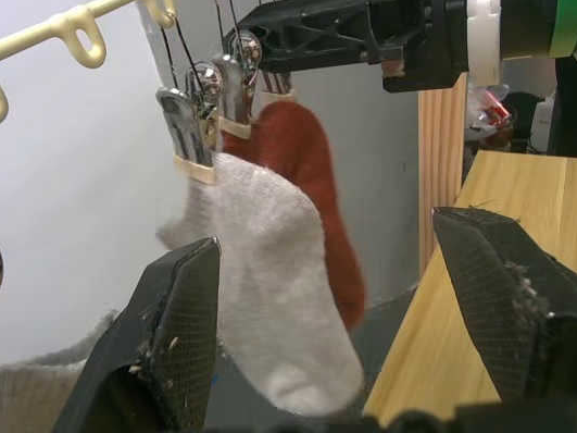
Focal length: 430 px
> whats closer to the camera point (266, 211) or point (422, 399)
point (266, 211)
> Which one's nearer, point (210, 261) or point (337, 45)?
point (210, 261)
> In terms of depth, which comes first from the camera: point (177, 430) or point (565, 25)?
point (177, 430)
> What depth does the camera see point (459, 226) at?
8.9 centimetres
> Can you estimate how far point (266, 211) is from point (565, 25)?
12.2 centimetres
